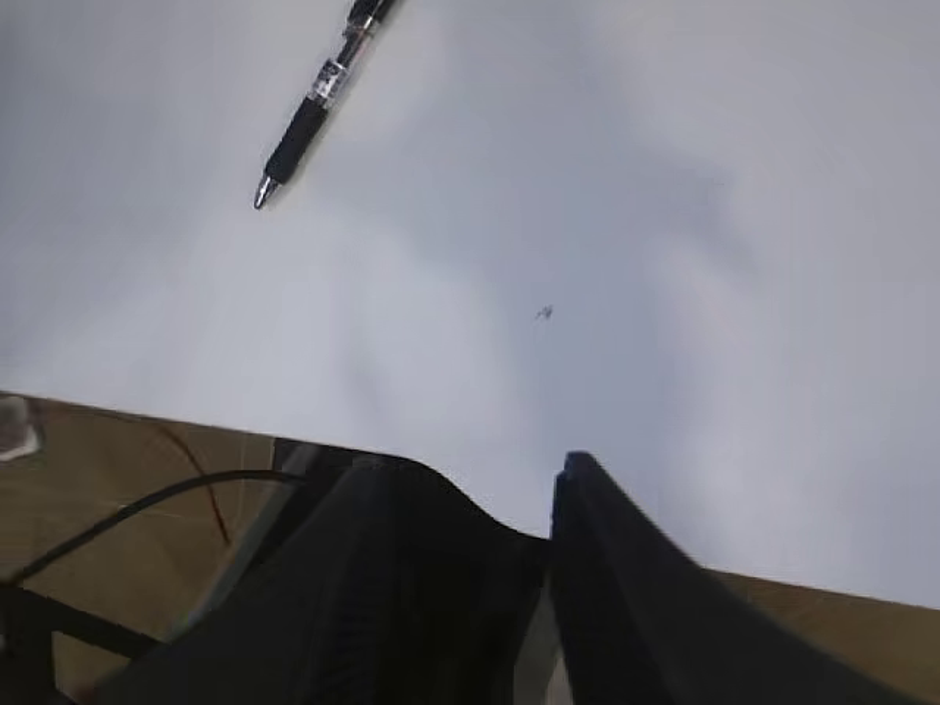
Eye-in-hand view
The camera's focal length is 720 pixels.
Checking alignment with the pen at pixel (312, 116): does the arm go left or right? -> The pen at pixel (312, 116)? left.
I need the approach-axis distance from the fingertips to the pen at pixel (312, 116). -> 8.8 in or so.
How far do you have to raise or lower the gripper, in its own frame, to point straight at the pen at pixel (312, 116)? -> Shift 1.0 in up.
